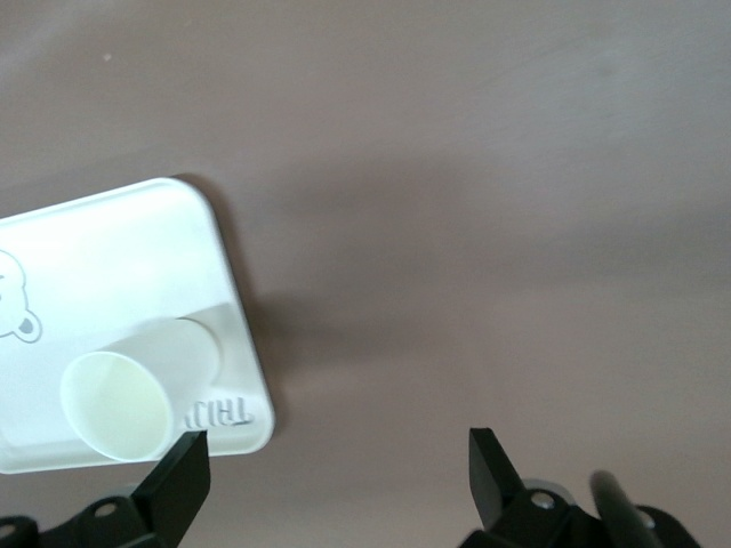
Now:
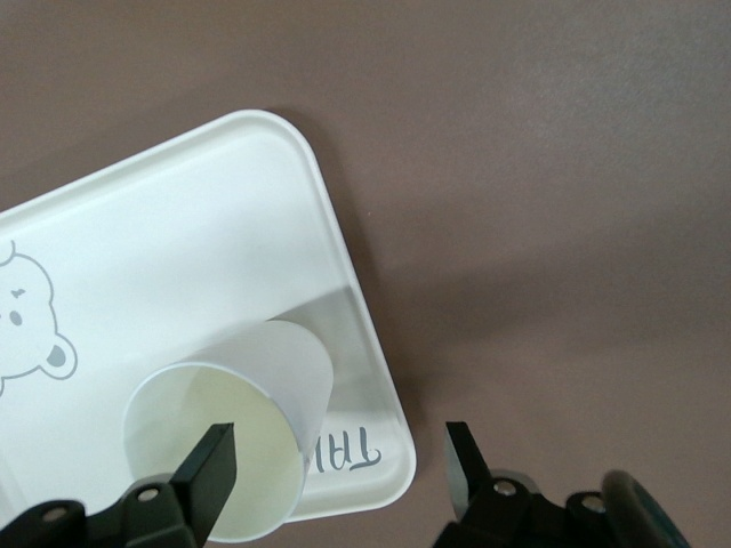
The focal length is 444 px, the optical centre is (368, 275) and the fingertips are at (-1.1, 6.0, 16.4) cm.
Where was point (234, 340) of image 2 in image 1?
[146, 336]
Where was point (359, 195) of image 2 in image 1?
[244, 240]
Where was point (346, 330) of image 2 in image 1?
[231, 330]
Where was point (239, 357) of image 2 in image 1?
[144, 352]
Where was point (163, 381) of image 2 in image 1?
[91, 359]
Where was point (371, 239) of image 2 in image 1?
[251, 269]
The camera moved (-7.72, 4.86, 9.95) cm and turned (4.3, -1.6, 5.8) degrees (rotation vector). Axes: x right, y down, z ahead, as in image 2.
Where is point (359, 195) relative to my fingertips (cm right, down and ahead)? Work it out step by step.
Match in image 1: (244, 240)
Lens distortion: small
Without the rotation = (244, 240) rotated by (-4.3, 1.6, -5.8) degrees = (256, 285)
Shift in x = 256 - 359 = -103 px
Pixels from centre = 256 - 368 = -112 px
Depth = (focal length · move right - pixels from centre · move ahead) / shift = (444 · (-7.72) - (-112) · 9.95) / (-103) = (-3427.68 - (-1114.4)) / (-103) = -2313.28 / (-103) = 22.5 cm
Right of the camera = (x - centre x) · depth / focal length = (359 - 368) · 22.5 / 444 = -0.5 cm
Down from the camera = (y - centre y) · depth / focal length = (195 - 275) · 22.5 / 444 = -4.1 cm
Offset = (right, down, depth) - fingertips = (-0.5, -4.1, 22.5) - (-1.1, 6.0, 16.4) = (0.6, -10.1, 6.1) cm
Would closing now pinch that exact spot? no
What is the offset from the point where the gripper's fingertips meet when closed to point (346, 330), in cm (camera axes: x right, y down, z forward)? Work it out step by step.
Match in image 1: (231, 330)
Lens distortion: small
Without the rotation = (231, 330) rotated by (-4.3, 1.6, -5.8) degrees = (251, 377)
Shift in x = 251 - 346 = -95 px
Pixels from centre = 251 - 368 = -117 px
Depth = (focal length · move right - pixels from centre · move ahead) / shift = (444 · (-7.72) - (-117) · 9.95) / (-95) = (-3427.68 - (-1164.15)) / (-95) = -2263.53 / (-95) = 23.8 cm
Right of the camera = (x - centre x) · depth / focal length = (346 - 368) · 23.8 / 444 = -1.2 cm
Down from the camera = (y - centre y) · depth / focal length = (330 - 275) · 23.8 / 444 = 2.9 cm
Offset = (right, down, depth) - fingertips = (-1.2, 2.9, 23.8) - (-1.1, 6.0, 16.4) = (-0.1, -3.1, 7.4) cm
Would closing now pinch that exact spot? no
